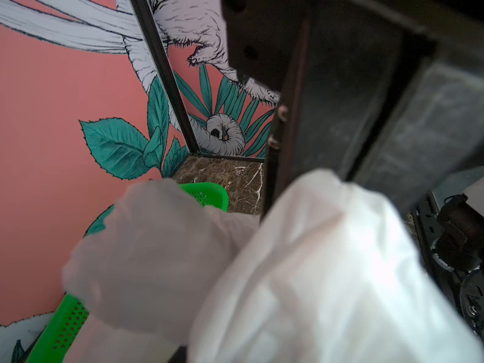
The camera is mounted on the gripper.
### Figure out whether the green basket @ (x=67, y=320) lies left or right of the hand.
left

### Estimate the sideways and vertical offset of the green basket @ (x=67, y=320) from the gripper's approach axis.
0.314 m left and 0.264 m down.

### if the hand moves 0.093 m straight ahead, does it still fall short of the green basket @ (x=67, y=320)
Yes.

